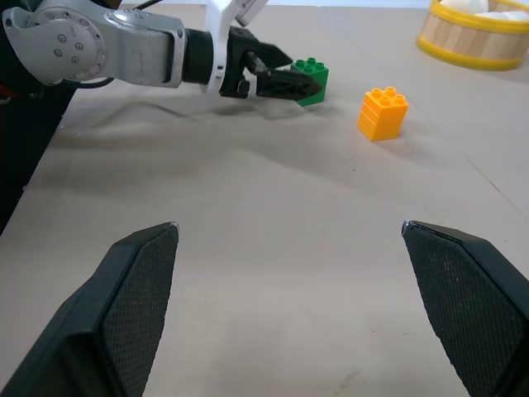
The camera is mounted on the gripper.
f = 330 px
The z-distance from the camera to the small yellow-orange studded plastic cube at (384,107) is 314 mm.
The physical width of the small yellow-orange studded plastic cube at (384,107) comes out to 44 mm.
